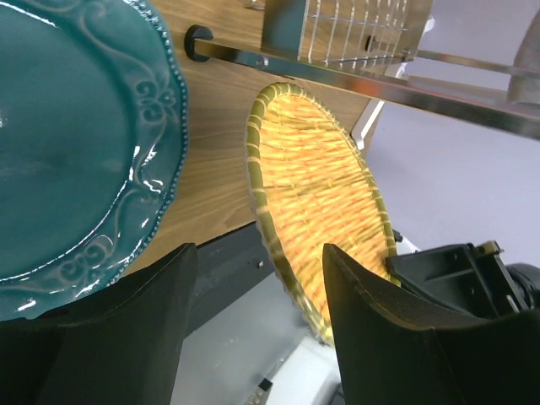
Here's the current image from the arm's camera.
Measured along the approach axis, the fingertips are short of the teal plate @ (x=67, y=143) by 5.7 centimetres.
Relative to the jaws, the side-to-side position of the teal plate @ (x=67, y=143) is 10.3 centimetres left.
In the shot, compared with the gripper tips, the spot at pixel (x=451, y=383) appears lower.
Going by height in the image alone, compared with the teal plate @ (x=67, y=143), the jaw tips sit lower.
